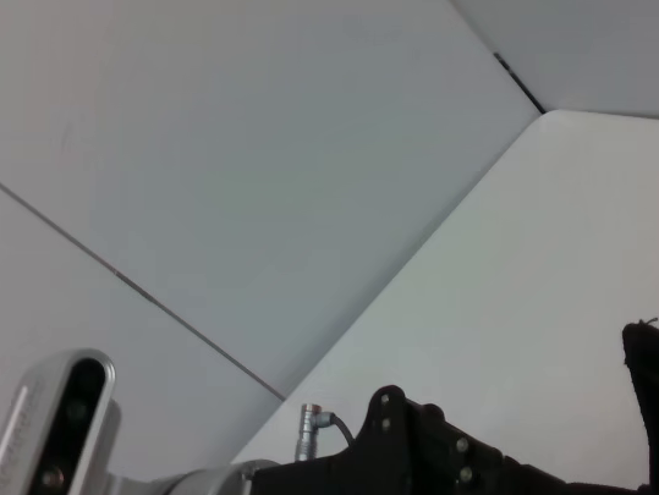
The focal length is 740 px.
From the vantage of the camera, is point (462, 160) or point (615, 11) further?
point (462, 160)

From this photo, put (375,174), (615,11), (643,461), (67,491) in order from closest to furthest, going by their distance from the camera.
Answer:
(67,491)
(643,461)
(615,11)
(375,174)

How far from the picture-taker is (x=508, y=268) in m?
0.633

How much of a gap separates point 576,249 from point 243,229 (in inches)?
11.58

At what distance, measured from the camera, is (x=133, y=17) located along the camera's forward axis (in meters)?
0.608

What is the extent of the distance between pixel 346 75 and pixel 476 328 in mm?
261

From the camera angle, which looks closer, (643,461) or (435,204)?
(643,461)

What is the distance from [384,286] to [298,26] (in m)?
0.272

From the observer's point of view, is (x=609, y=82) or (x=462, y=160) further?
(x=462, y=160)

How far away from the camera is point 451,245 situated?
721 millimetres

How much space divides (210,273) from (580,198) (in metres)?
0.334

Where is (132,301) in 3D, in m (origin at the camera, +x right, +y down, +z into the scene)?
(-0.177, 0.048, 0.669)

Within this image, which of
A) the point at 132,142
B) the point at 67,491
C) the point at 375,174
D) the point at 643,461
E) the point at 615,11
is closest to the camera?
the point at 67,491

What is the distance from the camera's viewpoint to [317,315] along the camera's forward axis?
0.740 metres

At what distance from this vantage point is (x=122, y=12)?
60.4 centimetres

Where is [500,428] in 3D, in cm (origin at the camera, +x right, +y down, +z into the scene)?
(12.0, 12.7, 52.3)

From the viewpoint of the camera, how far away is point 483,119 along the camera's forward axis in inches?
29.49

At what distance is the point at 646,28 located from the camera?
0.547 m

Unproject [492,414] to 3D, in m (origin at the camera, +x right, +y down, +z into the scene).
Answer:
(0.117, 0.120, 0.536)

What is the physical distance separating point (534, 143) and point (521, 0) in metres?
0.156

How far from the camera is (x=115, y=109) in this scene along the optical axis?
0.622 metres

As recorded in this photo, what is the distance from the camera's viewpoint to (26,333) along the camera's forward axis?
25.38 inches

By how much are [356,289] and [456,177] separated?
0.153 meters
